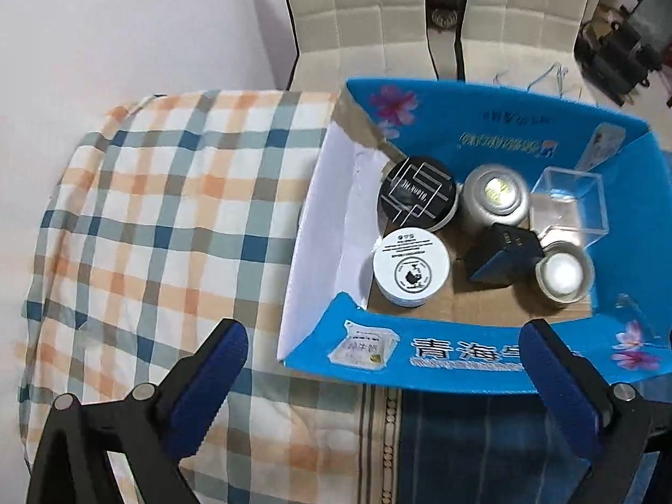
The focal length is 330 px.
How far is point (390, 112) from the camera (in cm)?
30.9
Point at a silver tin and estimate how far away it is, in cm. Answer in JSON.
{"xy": [494, 197], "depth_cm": 29.8}
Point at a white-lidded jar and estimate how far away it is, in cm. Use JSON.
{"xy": [410, 270], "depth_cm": 28.7}
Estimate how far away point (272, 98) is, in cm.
42.9
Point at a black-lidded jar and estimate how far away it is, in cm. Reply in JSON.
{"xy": [416, 192], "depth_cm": 31.3}
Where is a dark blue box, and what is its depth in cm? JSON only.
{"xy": [501, 254], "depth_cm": 26.9}
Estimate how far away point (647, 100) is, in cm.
134.9
